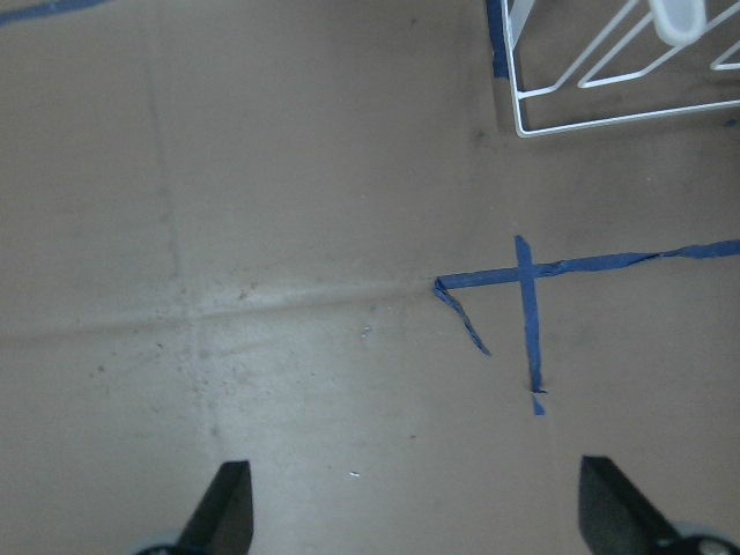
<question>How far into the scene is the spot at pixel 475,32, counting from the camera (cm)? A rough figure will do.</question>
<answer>37 centimetres.</answer>
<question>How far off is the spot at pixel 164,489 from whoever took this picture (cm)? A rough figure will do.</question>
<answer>42 centimetres.</answer>
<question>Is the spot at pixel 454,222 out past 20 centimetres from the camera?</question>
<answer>Yes.</answer>
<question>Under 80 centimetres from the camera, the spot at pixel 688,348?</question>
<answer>Yes.</answer>
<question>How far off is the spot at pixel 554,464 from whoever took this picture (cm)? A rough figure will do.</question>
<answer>39 centimetres.</answer>
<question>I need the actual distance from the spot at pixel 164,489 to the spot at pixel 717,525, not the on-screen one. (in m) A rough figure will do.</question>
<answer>0.41 metres.</answer>
